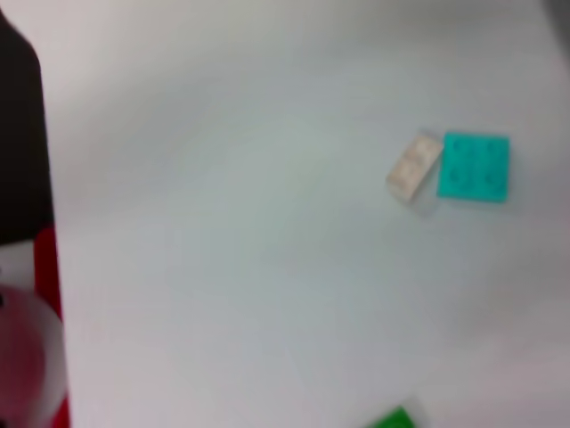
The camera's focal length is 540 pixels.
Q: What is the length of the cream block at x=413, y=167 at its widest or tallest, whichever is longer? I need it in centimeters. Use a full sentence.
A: At its longest, the cream block at x=413, y=167 measures roughly 3.4 cm.
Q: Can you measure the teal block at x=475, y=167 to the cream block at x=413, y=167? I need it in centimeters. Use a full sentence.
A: As the crow flies, the teal block at x=475, y=167 to the cream block at x=413, y=167 is 2.9 cm.
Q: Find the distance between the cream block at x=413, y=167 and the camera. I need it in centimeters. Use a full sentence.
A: Relative to the camera, the cream block at x=413, y=167 sits at a depth of 27.4 cm.
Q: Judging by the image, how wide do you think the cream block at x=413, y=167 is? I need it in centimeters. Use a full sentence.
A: For the cream block at x=413, y=167, the width is 1.5 cm.
